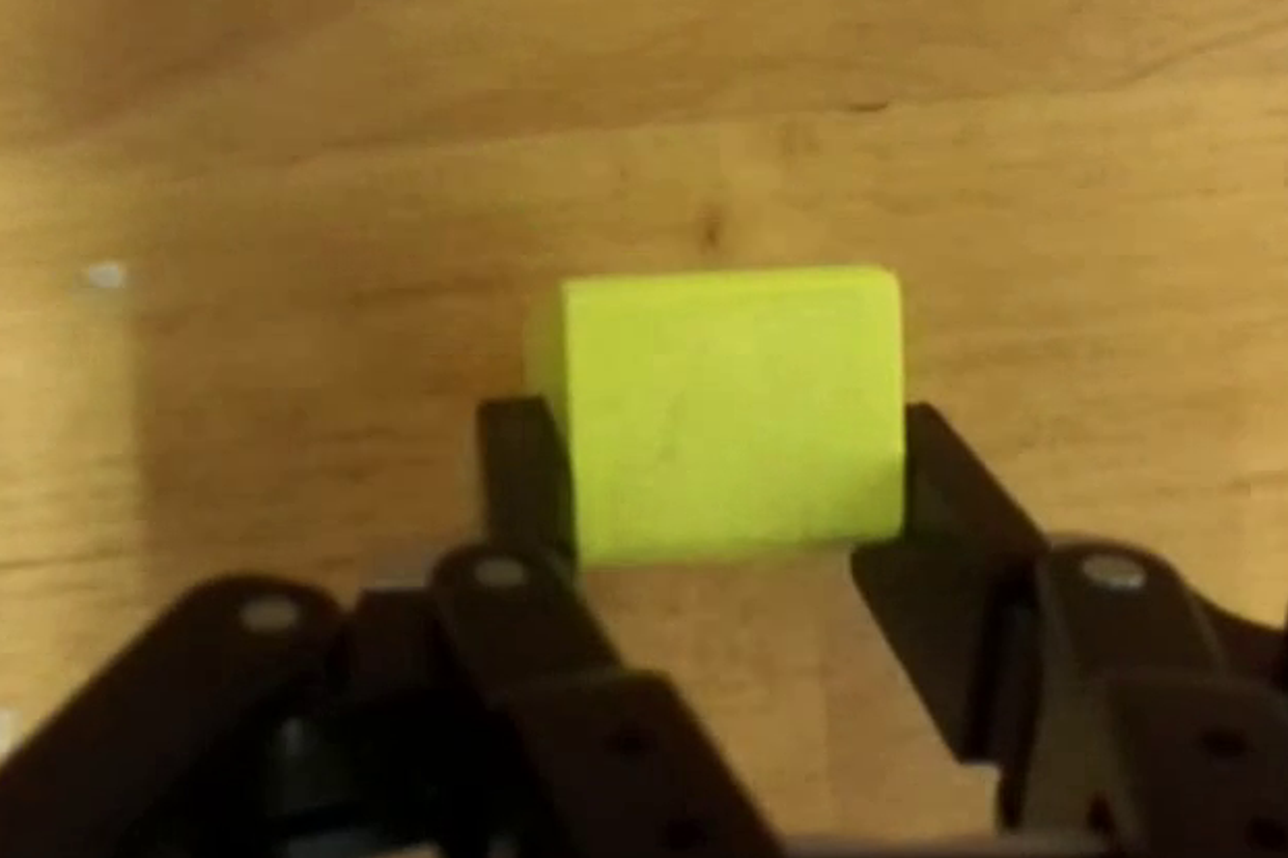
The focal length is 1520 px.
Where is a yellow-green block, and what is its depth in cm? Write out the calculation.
Position in the image: (716, 378)
Edges: (559, 423), (903, 408)
Size in the image = √((903 − 559)² + (423 − 408)²) = 344 px
True size ≈ 3.5 cm
Depth = focal length × true size ÷ size in the image = 1520 × 3.5 ÷ 344 = 15.5 cm
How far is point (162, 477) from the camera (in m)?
0.185
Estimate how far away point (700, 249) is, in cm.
19.1
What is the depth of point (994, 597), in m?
0.134
